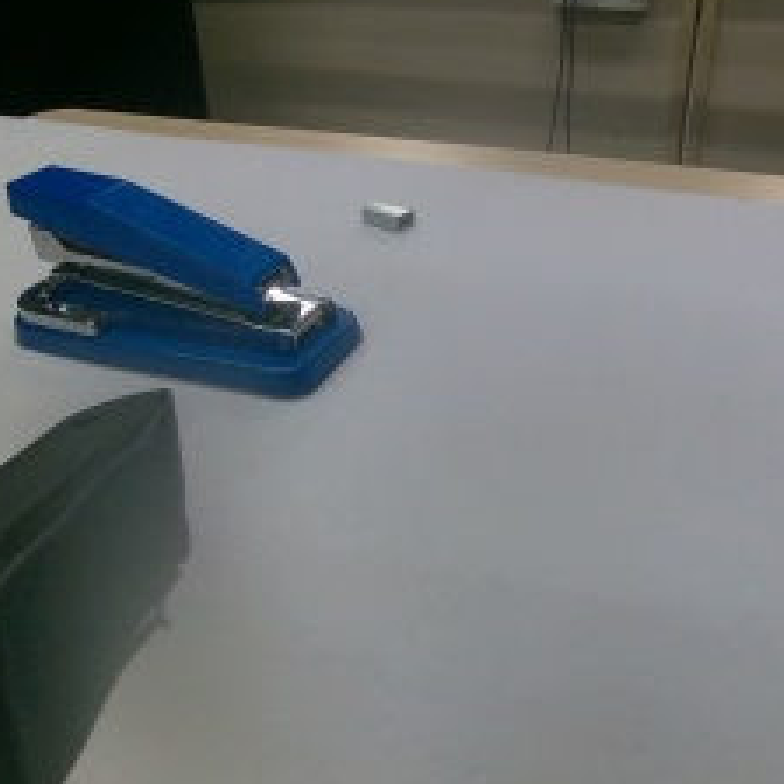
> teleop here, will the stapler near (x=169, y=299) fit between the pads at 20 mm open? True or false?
false
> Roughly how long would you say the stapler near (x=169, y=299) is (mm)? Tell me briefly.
My estimate is 128 mm.
